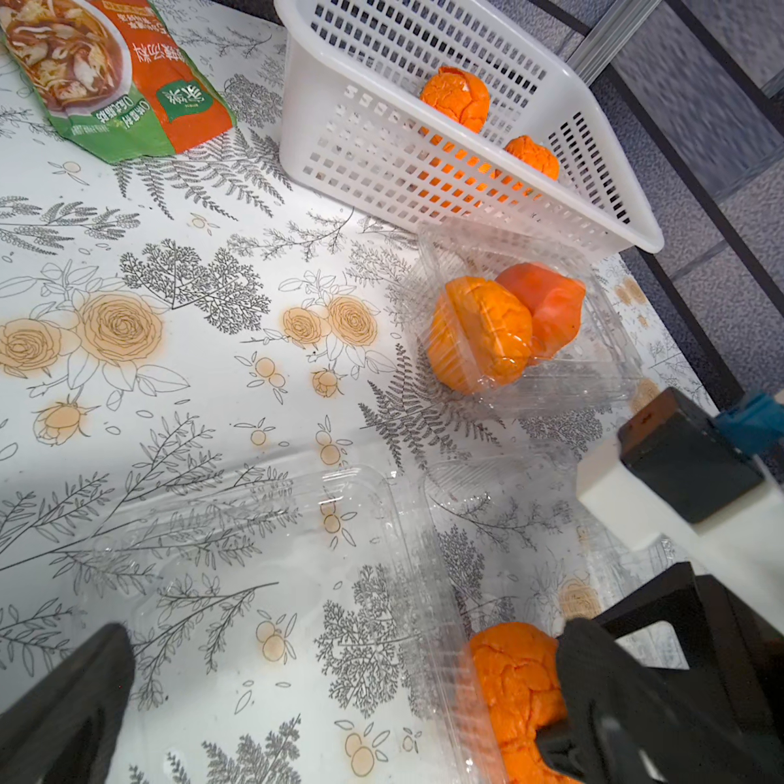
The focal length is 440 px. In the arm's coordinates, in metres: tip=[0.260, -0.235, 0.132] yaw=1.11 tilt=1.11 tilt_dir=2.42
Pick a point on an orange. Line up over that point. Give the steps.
Orange: pixel (479, 308)
Going straight down, the gripper lands at: (210, 665)
Offset right in the picture ≈ 0.130 m
Offset up in the picture ≈ 0.188 m
Picture right, in the arm's axes = (cos(yaw), sin(yaw)) = (cos(1.11), sin(1.11)) = (0.445, 0.896)
Picture up, in the arm's axes = (-sin(yaw), cos(yaw)) = (-0.896, 0.445)
Move = offset right × picture right + offset up × picture up = 0.130 × (0.445, 0.896) + 0.188 × (-0.896, 0.445) = (-0.111, 0.200) m
Target = tip + move = (0.260, -0.235) + (-0.111, 0.200) = (0.149, -0.035) m
Length of the move = √((-0.111)² + 0.200²) = 0.229 m
Lined up before the move (within 0.02 m)? 0.229 ≥ 0.02, so no
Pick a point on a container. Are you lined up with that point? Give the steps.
Container: pixel (370, 148)
Going straight down, the gripper lands at: (210, 665)
Offset right in the picture ≈ 0.047 m
Offset up in the picture ≈ 0.286 m
Picture right, in the arm's axes = (cos(yaw), sin(yaw)) = (cos(1.11), sin(1.11)) = (0.445, 0.896)
Picture up, in the arm's axes = (-sin(yaw), cos(yaw)) = (-0.896, 0.445)
Move = offset right × picture right + offset up × picture up = 0.047 × (0.445, 0.896) + 0.286 × (-0.896, 0.445) = (-0.235, 0.169) m
Target = tip + move = (0.260, -0.235) + (-0.235, 0.169) = (0.025, -0.066) m
Length of the move = √((-0.235)² + 0.169²) = 0.289 m
Lined up (within 0.02 m)? 0.289 ≥ 0.02, so no
